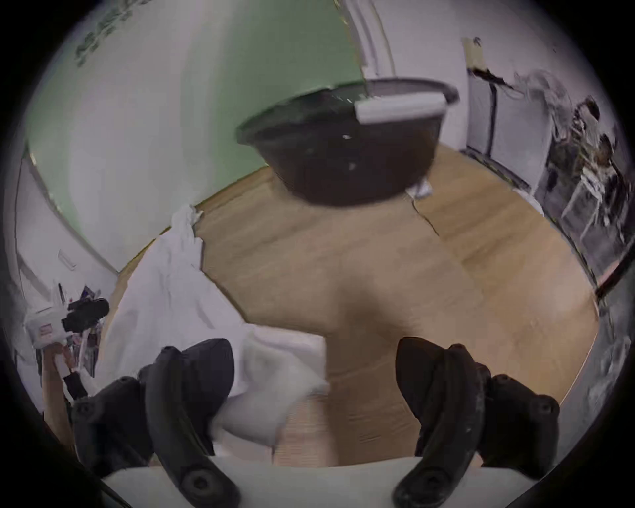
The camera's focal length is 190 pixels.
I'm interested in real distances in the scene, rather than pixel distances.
Checking: how far is the spot at x=218, y=158 from the spot at x=332, y=146?
Answer: The distance is about 41.0 cm.
Where along the depth axis is the spot at x=349, y=243, counting from the camera?
Answer: Roughly 23.3 cm.
I'm wondering how far the spot at x=421, y=310 is from the spot at x=351, y=405.
Answer: approx 11.0 cm
need distance the spot at x=349, y=243 to the spot at x=351, y=261
Answer: About 2.7 cm apart.
Guess how far the spot at x=421, y=310 is from the lens.
Answer: 15.9 cm or so.
How far back from the lens is the spot at x=351, y=261?
Answer: The spot at x=351, y=261 sits about 21.6 cm away.
